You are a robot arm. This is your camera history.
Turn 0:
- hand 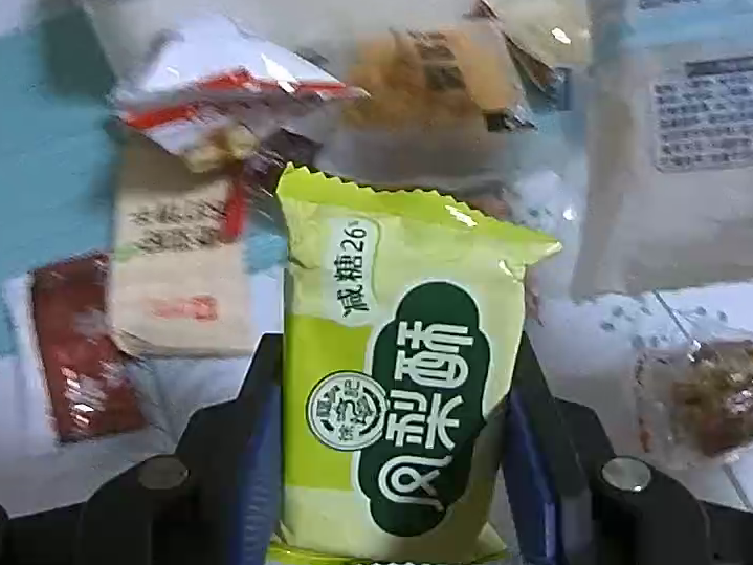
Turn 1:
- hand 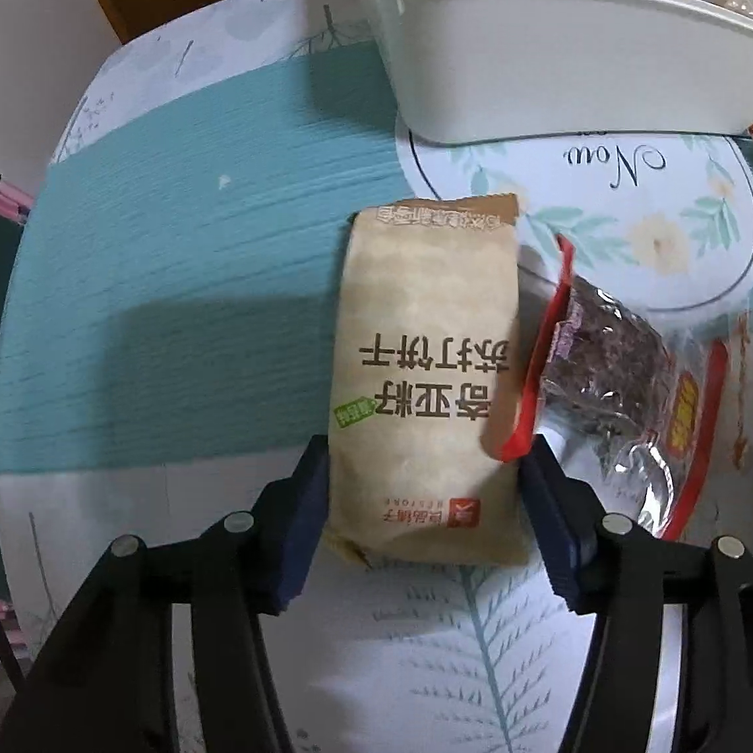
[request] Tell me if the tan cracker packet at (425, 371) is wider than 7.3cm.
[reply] Nope
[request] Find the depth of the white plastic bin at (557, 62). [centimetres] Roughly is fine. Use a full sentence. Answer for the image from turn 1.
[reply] The white plastic bin at (557, 62) has a depth from the camera of 12cm.
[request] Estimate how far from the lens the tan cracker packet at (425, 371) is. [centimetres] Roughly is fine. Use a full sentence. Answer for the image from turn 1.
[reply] The distance from the camera to the tan cracker packet at (425, 371) is 12cm.
